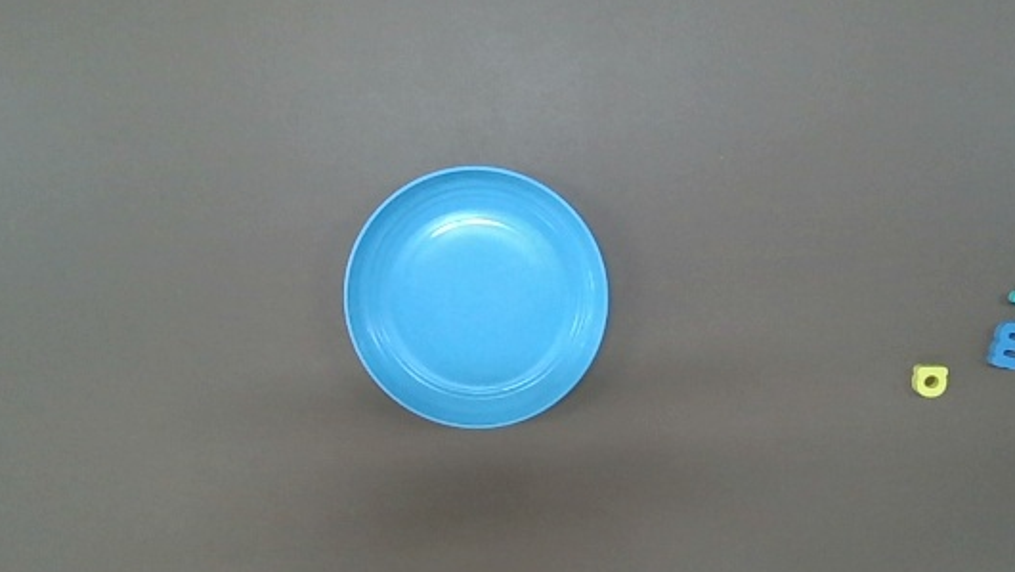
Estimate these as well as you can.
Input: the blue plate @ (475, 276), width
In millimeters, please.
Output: ~196 millimeters.
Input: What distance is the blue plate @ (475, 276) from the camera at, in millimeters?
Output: ~570 millimeters.
